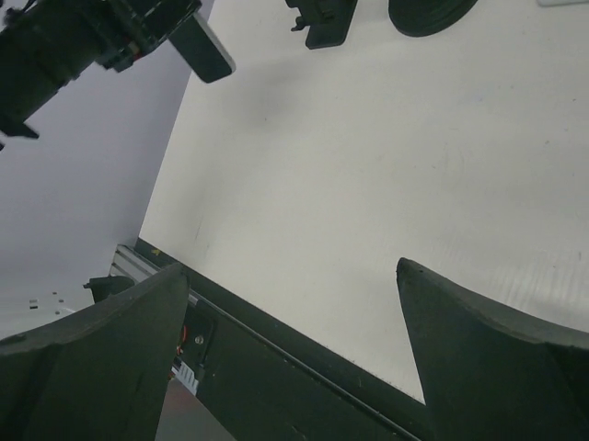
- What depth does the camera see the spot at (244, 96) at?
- From the look of it, the spot at (244, 96) is 62.3 cm from the camera.
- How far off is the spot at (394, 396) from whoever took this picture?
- In camera coordinates, the spot at (394, 396) has a depth of 34.9 cm.
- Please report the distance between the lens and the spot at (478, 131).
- Along the camera's viewing axis, the spot at (478, 131) is 35.2 cm out.
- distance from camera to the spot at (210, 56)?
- In camera coordinates, the spot at (210, 56) has a depth of 39.7 cm.
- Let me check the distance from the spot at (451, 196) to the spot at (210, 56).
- The straight-line distance between the spot at (451, 196) and the spot at (210, 56) is 29.9 cm.
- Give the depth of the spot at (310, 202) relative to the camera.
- The z-distance from the camera to the spot at (310, 202) is 47.3 cm.
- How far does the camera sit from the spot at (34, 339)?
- From the viewpoint of this photo, the spot at (34, 339) is 7.4 cm away.
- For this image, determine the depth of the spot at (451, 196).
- The range from the camera to the spot at (451, 196) is 35.6 cm.
